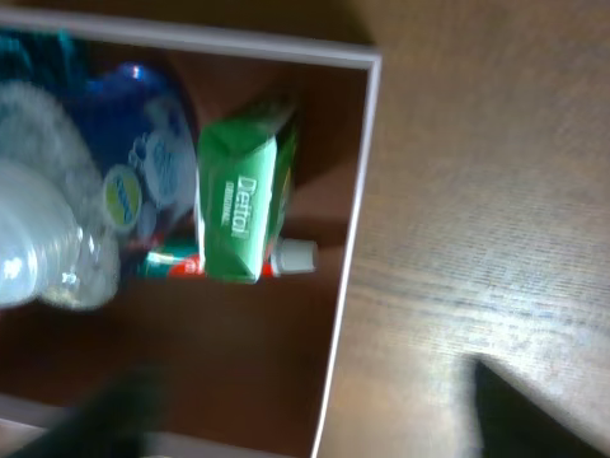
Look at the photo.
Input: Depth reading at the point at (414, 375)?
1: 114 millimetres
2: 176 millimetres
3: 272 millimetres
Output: 3
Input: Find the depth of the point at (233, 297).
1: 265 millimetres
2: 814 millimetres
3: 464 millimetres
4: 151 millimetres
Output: 1
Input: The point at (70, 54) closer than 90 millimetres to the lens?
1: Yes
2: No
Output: 2
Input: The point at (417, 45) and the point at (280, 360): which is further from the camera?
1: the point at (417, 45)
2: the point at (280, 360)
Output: 2
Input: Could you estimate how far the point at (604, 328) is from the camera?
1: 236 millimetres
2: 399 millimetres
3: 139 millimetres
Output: 1
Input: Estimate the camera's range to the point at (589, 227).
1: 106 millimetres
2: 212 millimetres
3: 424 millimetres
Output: 2
